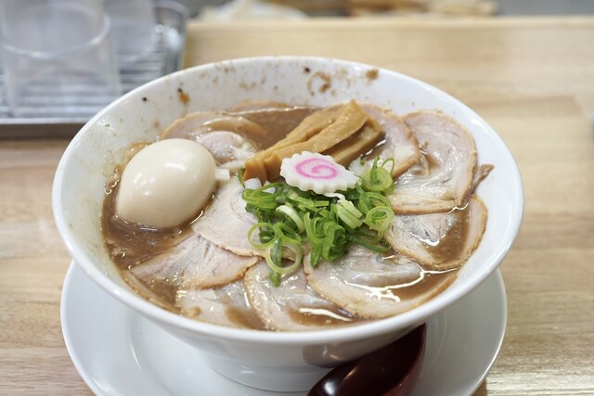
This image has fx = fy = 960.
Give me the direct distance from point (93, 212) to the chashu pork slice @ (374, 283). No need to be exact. The distance is about 6 in.
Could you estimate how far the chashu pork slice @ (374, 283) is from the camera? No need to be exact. 18 in or so.
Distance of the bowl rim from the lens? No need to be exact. Maybe 15 in.
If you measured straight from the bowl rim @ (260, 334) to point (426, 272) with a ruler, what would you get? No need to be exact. That's roughly 4 in.
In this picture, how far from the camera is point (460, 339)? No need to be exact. About 18 in.
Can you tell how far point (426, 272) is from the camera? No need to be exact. 18 in, roughly.
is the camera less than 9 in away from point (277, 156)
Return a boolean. false
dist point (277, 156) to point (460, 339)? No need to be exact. That's roughly 5 in.
